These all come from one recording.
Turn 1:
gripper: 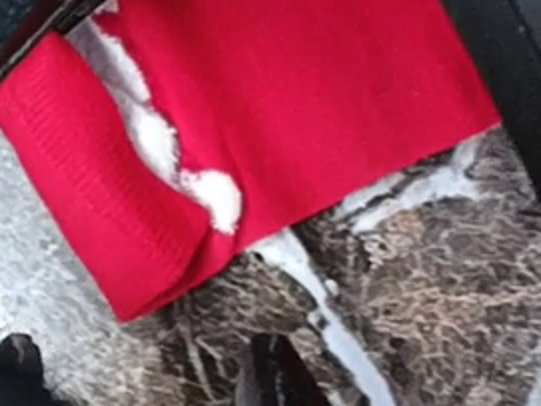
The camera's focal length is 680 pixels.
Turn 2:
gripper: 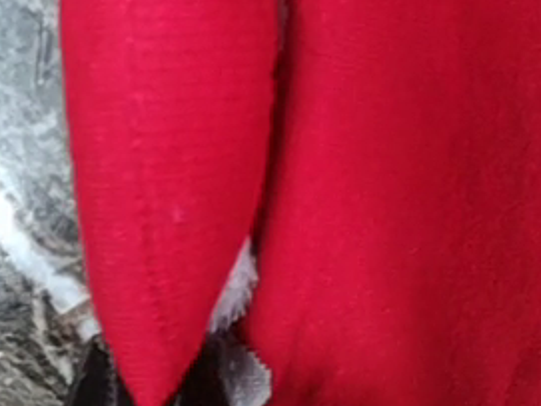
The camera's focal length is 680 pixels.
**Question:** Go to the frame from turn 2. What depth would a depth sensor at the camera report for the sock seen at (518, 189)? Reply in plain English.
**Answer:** 3.5 in from the camera.

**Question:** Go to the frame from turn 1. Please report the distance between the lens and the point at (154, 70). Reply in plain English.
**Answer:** 5.2 in, roughly.

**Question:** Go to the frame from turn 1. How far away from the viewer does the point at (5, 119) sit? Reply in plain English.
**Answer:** 4.7 in from the camera.

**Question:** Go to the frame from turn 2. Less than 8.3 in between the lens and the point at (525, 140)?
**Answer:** yep

